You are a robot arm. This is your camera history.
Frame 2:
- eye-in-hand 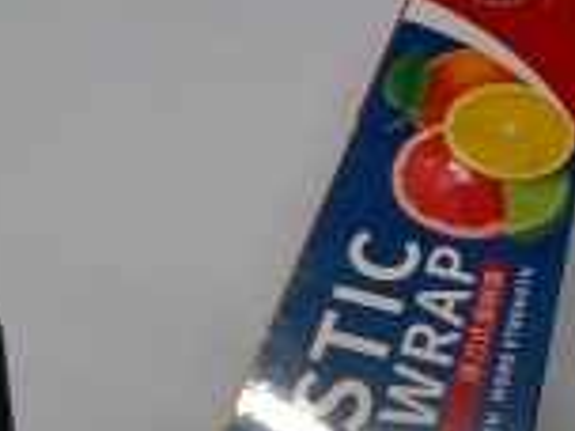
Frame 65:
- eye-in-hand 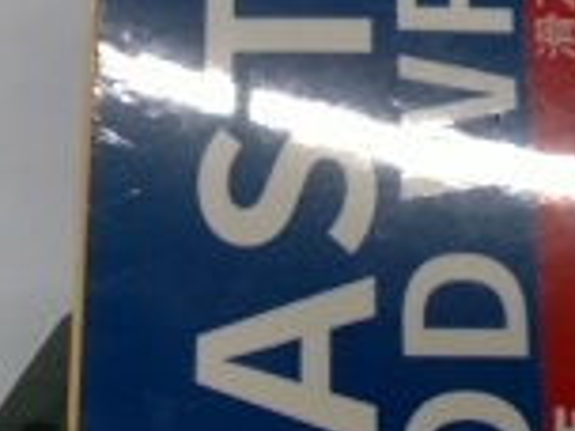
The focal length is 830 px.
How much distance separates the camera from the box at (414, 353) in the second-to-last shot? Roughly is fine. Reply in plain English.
Depth: 15 cm.
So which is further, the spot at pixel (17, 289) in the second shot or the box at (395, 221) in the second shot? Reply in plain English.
That's the spot at pixel (17, 289) in the second shot.
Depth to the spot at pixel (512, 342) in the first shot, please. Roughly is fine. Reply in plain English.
Somewhere near 15 cm.
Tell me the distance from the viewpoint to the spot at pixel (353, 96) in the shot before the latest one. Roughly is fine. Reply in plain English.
About 28 cm.
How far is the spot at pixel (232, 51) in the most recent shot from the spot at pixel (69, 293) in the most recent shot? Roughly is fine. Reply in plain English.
It's about 7 cm.
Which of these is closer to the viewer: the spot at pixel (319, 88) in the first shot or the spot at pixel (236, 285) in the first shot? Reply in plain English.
That's the spot at pixel (236, 285) in the first shot.
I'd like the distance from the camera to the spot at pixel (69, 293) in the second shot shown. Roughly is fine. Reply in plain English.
Roughly 12 cm from the viewpoint.
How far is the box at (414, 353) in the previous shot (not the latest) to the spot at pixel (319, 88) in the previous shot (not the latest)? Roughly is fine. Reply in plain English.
My estimate is 15 cm.
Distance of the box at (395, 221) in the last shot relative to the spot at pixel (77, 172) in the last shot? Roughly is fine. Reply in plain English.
I'd say 7 cm.
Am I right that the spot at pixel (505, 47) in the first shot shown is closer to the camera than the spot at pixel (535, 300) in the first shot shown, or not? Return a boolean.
false
